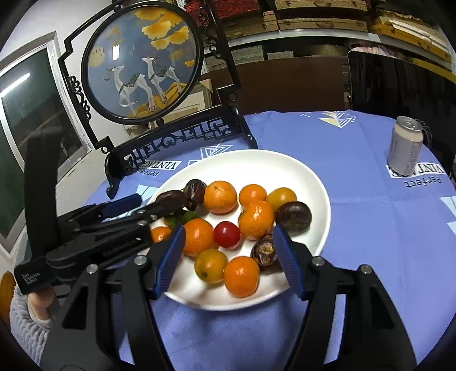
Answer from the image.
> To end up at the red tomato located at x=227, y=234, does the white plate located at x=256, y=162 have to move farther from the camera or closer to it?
closer
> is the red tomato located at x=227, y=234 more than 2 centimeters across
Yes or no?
yes
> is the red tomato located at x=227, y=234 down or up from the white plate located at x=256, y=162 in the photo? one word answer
down
